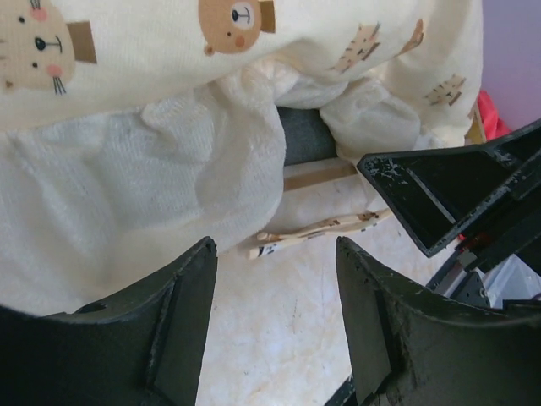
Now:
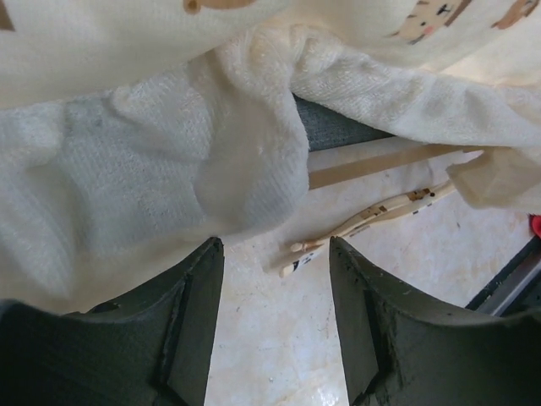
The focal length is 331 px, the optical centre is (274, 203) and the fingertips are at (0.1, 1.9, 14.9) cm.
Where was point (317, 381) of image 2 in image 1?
[287, 374]
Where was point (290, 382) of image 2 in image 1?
[263, 375]
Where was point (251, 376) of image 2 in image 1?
[228, 369]
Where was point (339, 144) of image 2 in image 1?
[298, 161]
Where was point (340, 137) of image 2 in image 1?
[299, 156]
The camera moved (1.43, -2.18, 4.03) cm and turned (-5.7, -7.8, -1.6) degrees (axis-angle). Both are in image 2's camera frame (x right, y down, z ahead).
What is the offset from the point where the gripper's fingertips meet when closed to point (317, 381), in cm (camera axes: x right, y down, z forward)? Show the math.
Same point in image 1: (287, 374)
Lens distortion: small
With the camera's turn undone = (287, 374) rotated by (5.7, 7.8, 1.6) degrees = (327, 337)
Disparity in y = 337 - 381 = -44 px
Pixels from centre = 337 - 203 = 134 px
Depth = (focal length * move down - pixels from centre * move ahead) / disparity = (331 * (-2.18) - 134 * 4.03) / (-44) = (-721.58 - 540.02) / (-44) = -1261.6 / (-44) = 28.7 cm
Right of the camera ≈ 3.7 cm
Down from the camera ≈ 15.7 cm
Offset = (right, down, depth) - fingertips = (3.7, 15.7, 28.7) - (0.1, 1.9, 14.9) = (3.6, 13.8, 13.8) cm
Between the fingers? no
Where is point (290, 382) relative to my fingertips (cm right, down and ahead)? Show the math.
Same point in image 1: (263, 375)
Lens distortion: small
With the camera's turn undone = (263, 375) rotated by (5.7, 7.8, 1.6) degrees = (304, 336)
Disparity in y = 336 - 382 = -46 px
Pixels from centre = 336 - 203 = 133 px
Depth = (focal length * move down - pixels from centre * move ahead) / disparity = (331 * (-2.18) - 133 * 4.03) / (-46) = (-721.58 - 535.99) / (-46) = -1257.57 / (-46) = 27.3 cm
Right of the camera ≈ 1.3 cm
Down from the camera ≈ 14.9 cm
Offset = (right, down, depth) - fingertips = (1.3, 14.9, 27.3) - (0.1, 1.9, 14.9) = (1.2, 13.0, 12.4) cm
Between the fingers? no
